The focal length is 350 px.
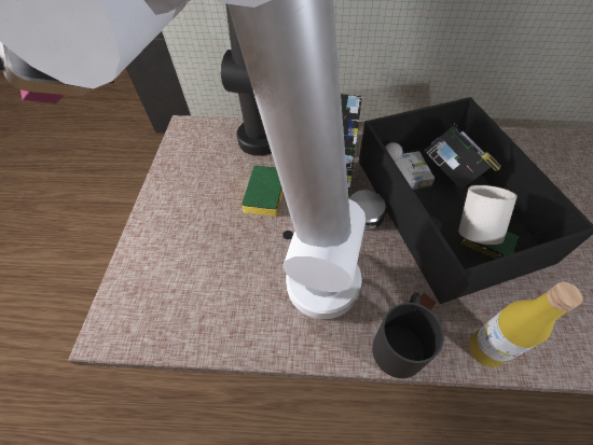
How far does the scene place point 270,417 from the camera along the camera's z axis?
3.624ft

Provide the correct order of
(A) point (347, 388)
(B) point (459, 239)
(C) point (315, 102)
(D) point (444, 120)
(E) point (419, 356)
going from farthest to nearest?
(A) point (347, 388) > (D) point (444, 120) > (B) point (459, 239) > (E) point (419, 356) > (C) point (315, 102)

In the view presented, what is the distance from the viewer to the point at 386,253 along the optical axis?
695 millimetres

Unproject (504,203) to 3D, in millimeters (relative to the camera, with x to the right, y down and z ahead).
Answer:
(353, -33, 585)

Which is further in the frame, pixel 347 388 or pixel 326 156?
pixel 347 388

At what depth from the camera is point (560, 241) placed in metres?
0.56

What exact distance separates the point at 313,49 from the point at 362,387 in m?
1.12

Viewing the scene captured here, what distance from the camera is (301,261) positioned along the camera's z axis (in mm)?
487

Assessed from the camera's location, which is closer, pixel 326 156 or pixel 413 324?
pixel 326 156

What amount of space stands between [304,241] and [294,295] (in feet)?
0.55

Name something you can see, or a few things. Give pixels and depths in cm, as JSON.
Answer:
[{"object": "box", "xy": [415, 170], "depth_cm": 77.6}, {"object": "bottle", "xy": [522, 325], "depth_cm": 45.0}, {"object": "mug", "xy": [486, 214], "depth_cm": 60.0}]

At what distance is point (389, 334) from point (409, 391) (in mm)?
668

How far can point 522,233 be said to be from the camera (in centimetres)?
70.6

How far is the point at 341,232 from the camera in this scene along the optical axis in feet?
1.53

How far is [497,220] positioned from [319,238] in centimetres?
34.9

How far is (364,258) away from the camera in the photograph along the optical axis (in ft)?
2.27

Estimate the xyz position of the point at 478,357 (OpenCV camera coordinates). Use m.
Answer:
(0.297, 0.220, 0.563)

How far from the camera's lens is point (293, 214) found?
442 mm
